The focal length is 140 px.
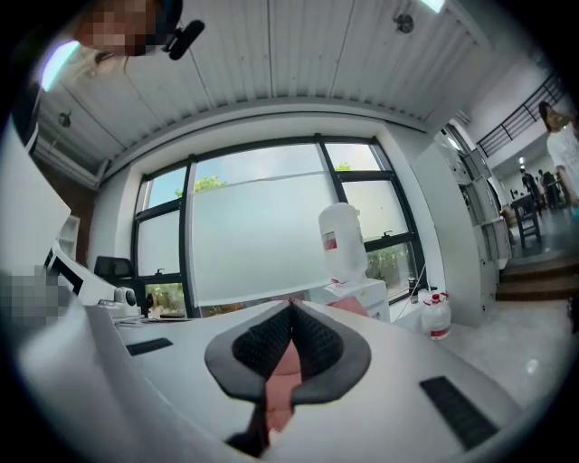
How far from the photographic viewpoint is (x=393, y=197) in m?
1.512

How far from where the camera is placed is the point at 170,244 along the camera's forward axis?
125.4 centimetres

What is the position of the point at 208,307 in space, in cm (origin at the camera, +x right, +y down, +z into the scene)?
(-85.9, 76.3, 117.9)

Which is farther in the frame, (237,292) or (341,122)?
(341,122)

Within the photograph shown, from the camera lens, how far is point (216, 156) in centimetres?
155.8

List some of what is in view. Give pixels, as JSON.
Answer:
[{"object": "water jug", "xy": [342, 242]}, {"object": "big window", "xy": [262, 236]}]

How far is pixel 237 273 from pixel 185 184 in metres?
1.261

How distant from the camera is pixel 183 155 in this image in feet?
4.685

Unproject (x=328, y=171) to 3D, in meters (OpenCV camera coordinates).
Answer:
(0.427, -0.728, 1.492)

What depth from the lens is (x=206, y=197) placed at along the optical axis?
1435 millimetres

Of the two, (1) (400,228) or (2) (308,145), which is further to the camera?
(2) (308,145)

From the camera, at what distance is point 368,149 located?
172.5cm

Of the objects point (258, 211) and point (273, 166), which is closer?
point (258, 211)

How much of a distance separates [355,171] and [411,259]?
4.369 feet

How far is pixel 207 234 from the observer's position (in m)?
1.334

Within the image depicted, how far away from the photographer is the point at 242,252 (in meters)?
1.313

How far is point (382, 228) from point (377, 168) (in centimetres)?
90.1

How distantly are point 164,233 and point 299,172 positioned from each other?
1.787 meters
